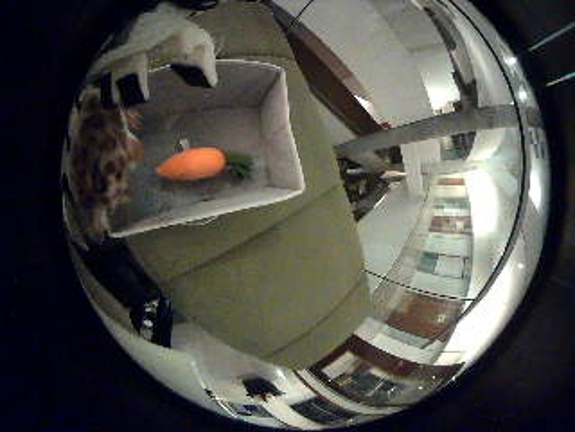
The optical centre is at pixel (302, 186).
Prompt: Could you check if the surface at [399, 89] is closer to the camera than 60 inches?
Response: No.

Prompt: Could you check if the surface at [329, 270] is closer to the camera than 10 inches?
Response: No.

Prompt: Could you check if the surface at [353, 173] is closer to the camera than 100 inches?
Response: No.

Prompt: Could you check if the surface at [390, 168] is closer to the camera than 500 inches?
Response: Yes.

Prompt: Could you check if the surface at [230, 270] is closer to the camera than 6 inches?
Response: No.

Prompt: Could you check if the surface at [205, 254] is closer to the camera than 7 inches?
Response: No.

